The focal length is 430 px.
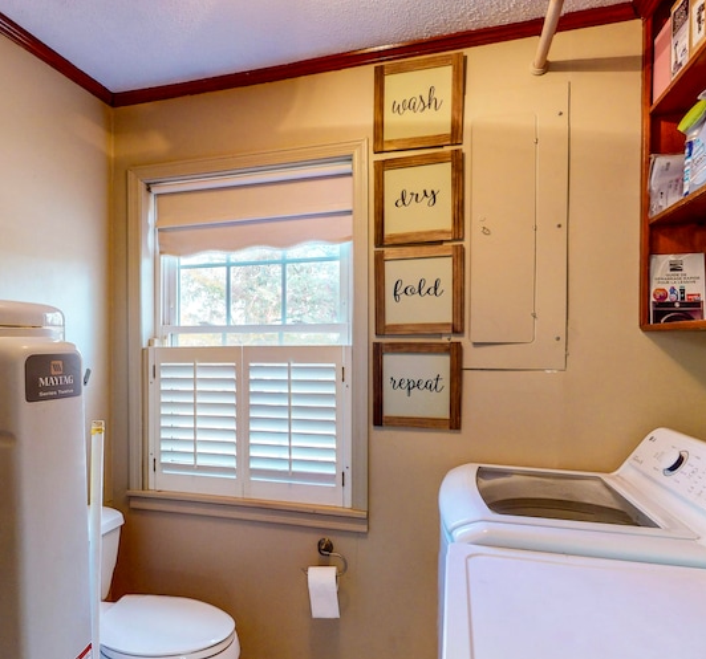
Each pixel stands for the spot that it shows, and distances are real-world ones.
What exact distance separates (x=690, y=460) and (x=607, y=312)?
0.51 metres

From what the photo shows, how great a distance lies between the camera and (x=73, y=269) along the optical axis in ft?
5.69

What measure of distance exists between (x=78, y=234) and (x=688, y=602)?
7.04 feet

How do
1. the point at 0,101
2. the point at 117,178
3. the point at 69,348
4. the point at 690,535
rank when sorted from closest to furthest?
1. the point at 690,535
2. the point at 69,348
3. the point at 0,101
4. the point at 117,178

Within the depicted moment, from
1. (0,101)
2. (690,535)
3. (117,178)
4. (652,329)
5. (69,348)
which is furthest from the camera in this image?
(117,178)

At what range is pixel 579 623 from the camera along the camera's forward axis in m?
0.59

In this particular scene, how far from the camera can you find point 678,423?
1282 mm

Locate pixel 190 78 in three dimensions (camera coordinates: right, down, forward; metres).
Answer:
(-0.65, -1.00, 1.81)

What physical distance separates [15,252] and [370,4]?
4.73 ft

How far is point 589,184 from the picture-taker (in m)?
1.39

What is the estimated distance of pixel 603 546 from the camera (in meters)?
0.82

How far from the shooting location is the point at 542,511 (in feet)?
3.66

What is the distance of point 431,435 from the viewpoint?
149cm

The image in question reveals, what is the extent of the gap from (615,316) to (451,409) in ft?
1.99

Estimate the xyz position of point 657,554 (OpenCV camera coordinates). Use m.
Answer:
(0.60, 0.45, 0.79)

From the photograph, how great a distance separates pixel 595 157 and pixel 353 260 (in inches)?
34.3

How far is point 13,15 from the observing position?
4.92 feet

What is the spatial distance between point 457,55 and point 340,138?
19.2 inches

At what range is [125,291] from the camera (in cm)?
189

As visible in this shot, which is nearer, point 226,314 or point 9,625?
point 9,625

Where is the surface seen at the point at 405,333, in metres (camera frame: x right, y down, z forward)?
(0.19, 0.02, 1.53)

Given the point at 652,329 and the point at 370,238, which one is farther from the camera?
the point at 370,238
